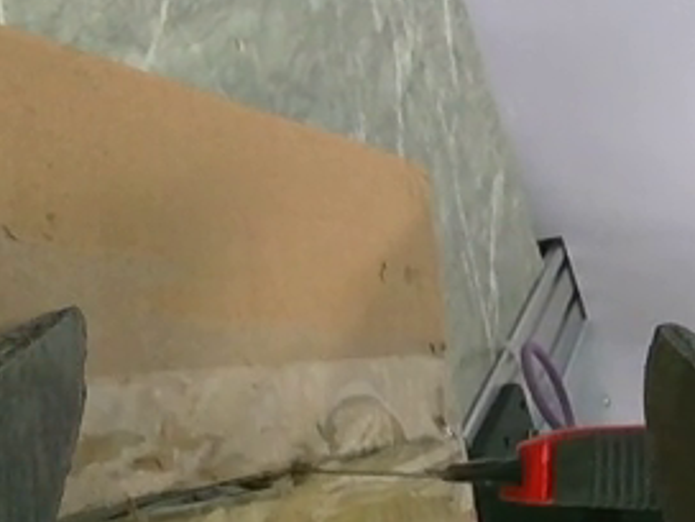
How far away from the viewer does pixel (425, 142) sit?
58.0 cm

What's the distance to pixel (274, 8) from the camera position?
45.1 cm

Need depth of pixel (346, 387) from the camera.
24.0 cm

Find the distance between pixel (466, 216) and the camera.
61.9 cm

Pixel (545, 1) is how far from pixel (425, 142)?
19.3 cm

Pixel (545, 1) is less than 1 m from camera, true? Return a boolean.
true

